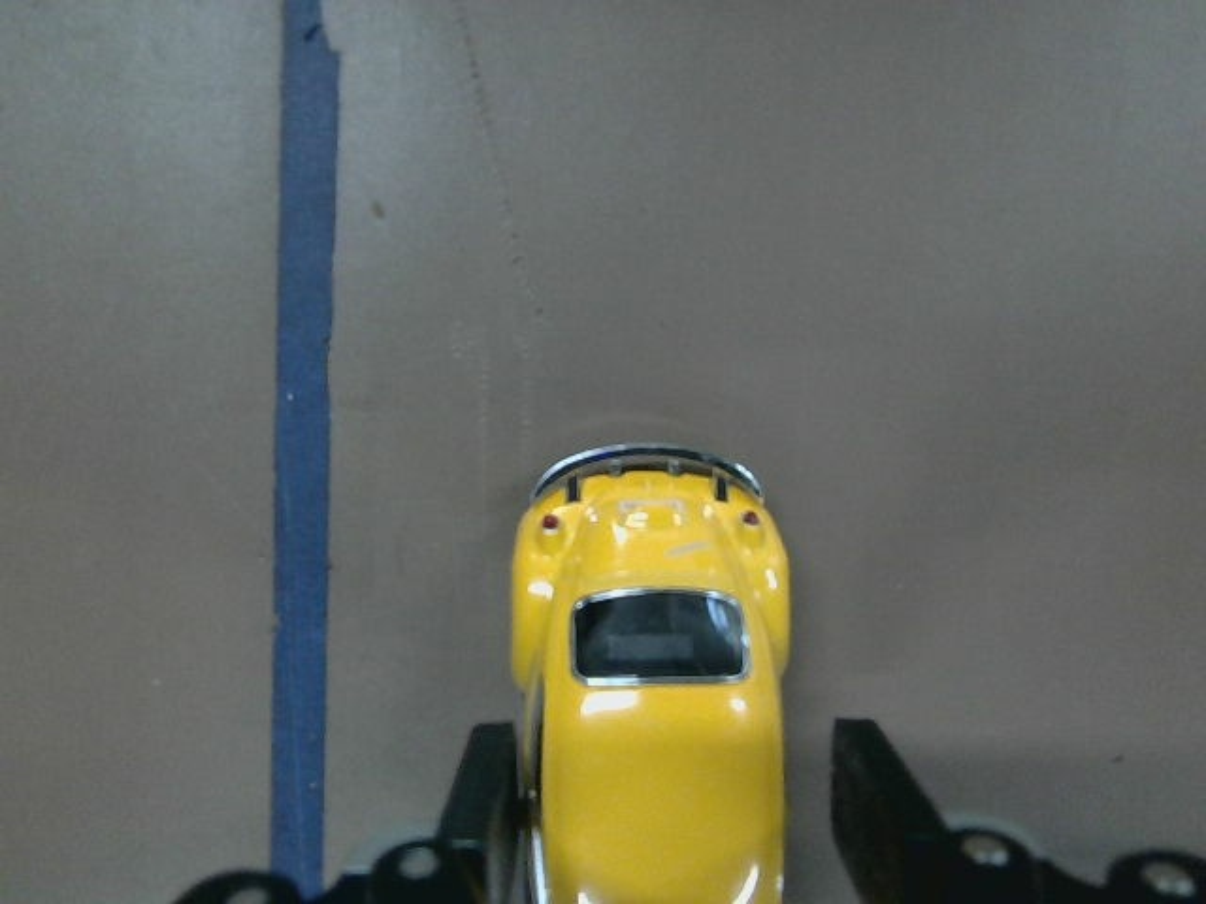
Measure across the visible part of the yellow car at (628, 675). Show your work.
True size: about 4.5 cm
Edge pixels: (513, 675), (782, 675)
Apparent size = 782 - 513 = 269 px
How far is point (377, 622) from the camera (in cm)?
16.5
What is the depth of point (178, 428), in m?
0.161
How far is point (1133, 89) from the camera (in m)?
0.160
